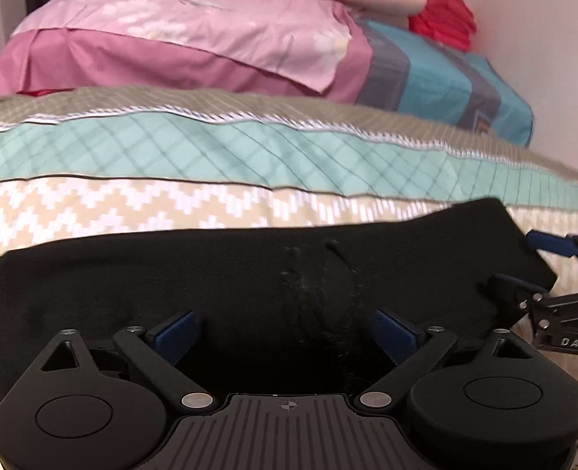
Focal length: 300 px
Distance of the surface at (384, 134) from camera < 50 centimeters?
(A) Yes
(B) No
(A)
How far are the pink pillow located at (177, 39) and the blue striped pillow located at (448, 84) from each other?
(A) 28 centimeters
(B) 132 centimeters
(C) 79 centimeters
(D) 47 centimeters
(C)
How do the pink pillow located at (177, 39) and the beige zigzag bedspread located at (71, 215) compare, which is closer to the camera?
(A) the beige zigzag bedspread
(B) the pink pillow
(A)
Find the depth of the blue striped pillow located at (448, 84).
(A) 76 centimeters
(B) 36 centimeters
(A)
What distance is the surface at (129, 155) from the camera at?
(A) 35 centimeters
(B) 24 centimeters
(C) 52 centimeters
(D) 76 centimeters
(B)
